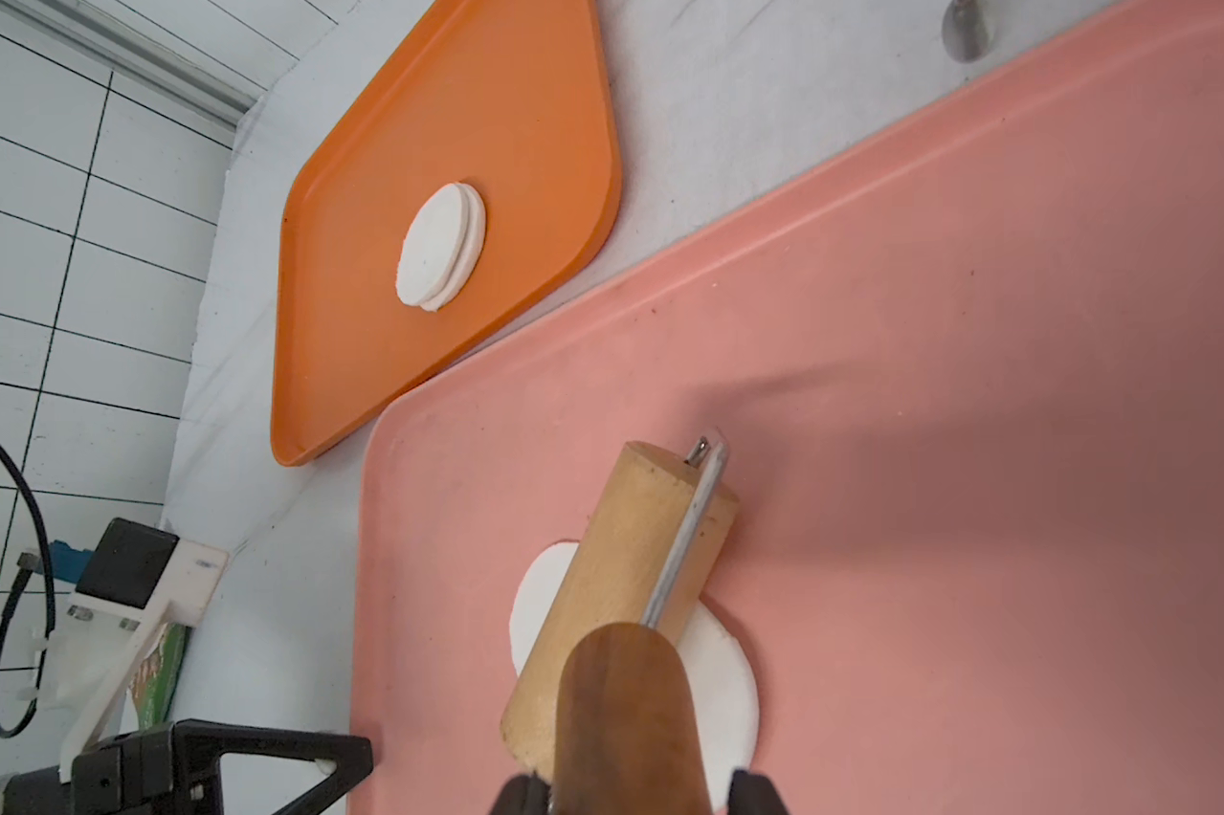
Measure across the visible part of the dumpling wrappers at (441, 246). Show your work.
True size ≈ 6.2 cm
Opposite edges: (412, 306), (472, 186)
Size in pixels = sqrt((472 - 412)^2 + (306 - 186)^2) = 134 px
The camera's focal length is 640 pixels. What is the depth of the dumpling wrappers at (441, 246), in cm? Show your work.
Depth = focal length * true size / size in pixels = 640 * 6.2 / 134 = 29.6 cm
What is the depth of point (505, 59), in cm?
32.4
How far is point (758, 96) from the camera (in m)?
0.220
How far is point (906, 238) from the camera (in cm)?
17.9
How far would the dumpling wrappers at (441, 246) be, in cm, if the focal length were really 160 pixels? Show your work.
Depth = focal length * true size / size in pixels = 160 * 6.2 / 134 = 7.4 cm
